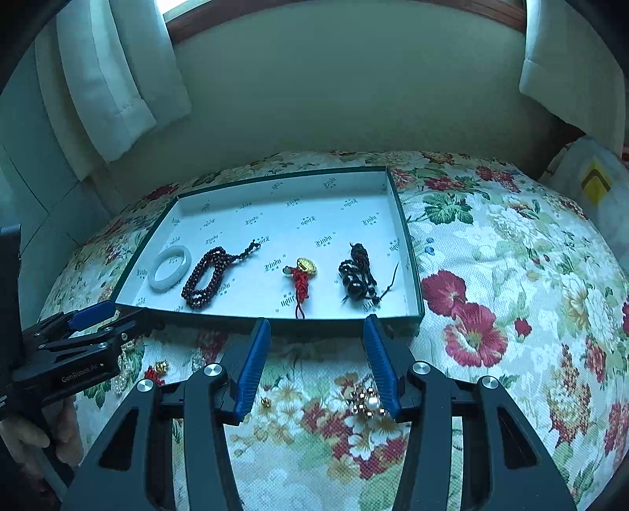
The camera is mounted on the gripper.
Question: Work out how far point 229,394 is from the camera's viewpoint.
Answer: 6.6 centimeters from the camera.

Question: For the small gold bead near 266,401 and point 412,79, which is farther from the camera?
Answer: That would be point 412,79.

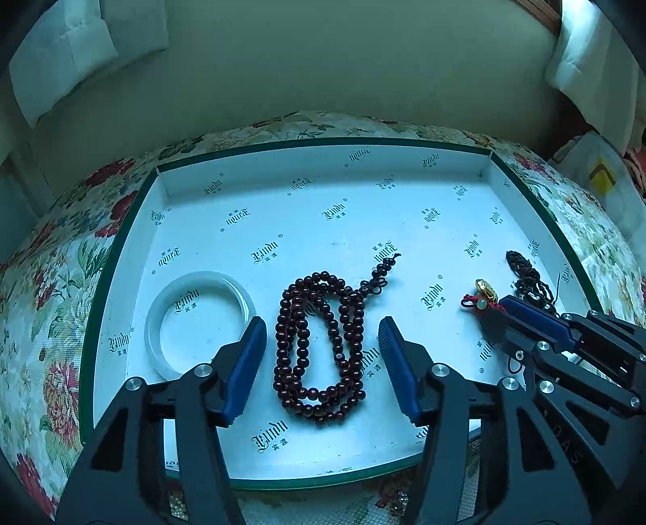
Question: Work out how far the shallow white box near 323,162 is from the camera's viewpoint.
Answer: 19.7 centimeters from the camera.

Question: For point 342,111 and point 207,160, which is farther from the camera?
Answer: That would be point 342,111.

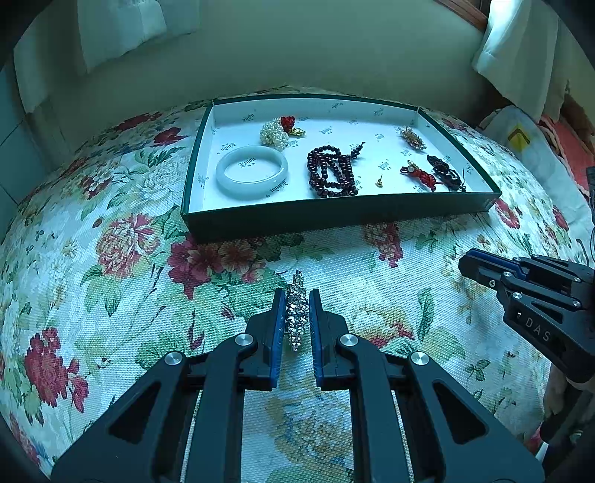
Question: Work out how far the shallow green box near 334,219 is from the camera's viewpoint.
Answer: 17.1 centimeters from the camera.

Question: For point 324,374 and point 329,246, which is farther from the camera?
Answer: That would be point 329,246.

